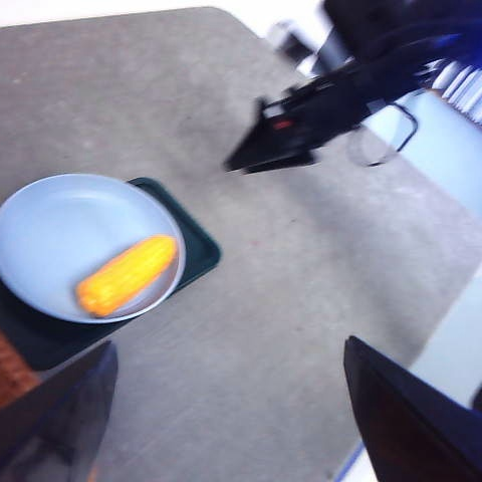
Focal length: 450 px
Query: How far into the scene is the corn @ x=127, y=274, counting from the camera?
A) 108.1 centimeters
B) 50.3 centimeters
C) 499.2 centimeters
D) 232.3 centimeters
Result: B
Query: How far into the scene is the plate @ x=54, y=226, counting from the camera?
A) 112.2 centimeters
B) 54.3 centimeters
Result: B
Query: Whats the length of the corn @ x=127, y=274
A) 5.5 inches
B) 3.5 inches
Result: A
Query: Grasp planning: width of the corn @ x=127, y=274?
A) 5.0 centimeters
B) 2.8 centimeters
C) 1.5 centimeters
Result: A
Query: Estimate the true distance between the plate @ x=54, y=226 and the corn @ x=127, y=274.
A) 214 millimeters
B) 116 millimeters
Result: B
